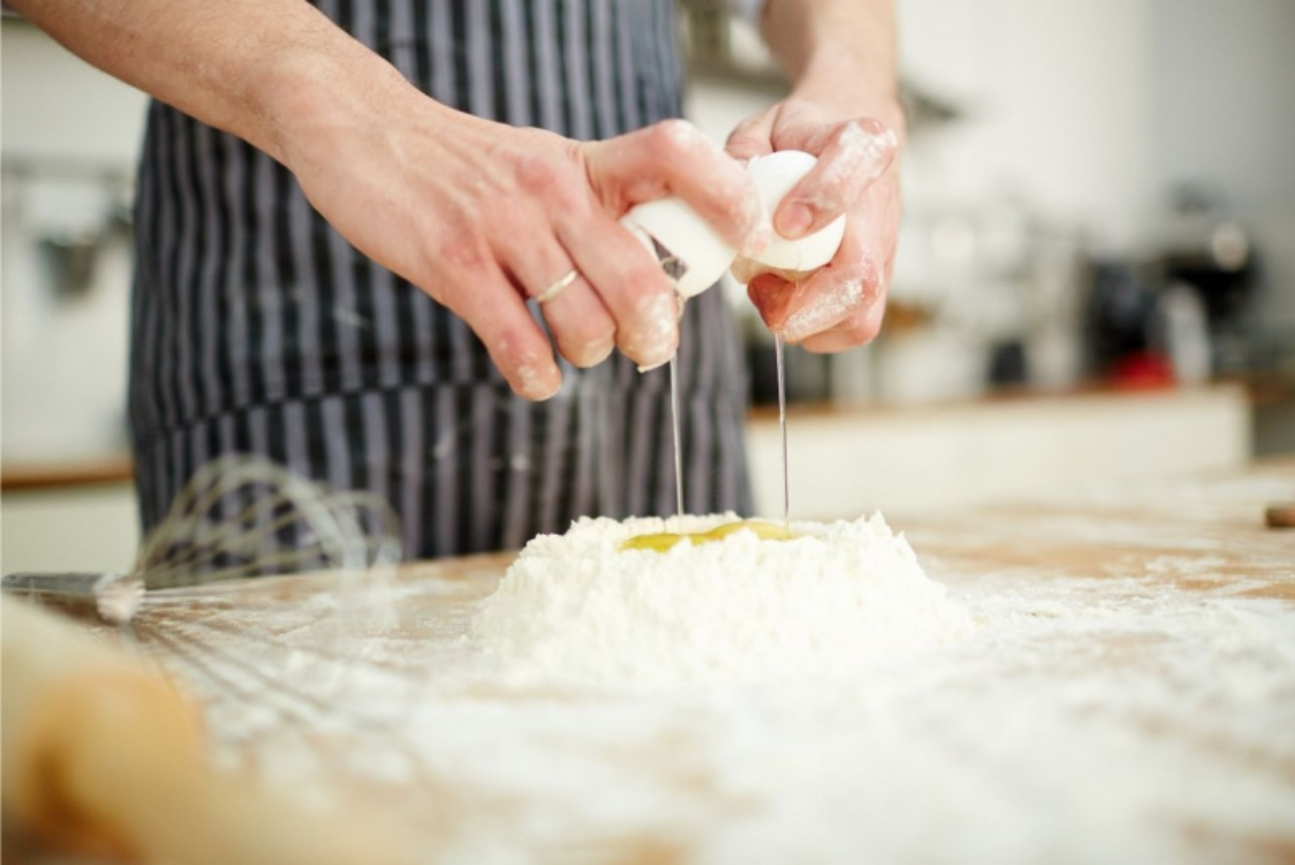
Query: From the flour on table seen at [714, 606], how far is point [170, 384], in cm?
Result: 36.9
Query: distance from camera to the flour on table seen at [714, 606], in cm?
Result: 55.7
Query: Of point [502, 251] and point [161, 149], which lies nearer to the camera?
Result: point [502, 251]
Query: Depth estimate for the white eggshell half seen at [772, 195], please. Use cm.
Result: 59.3
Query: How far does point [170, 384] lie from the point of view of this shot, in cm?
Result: 81.7
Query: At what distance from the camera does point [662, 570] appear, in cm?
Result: 56.9
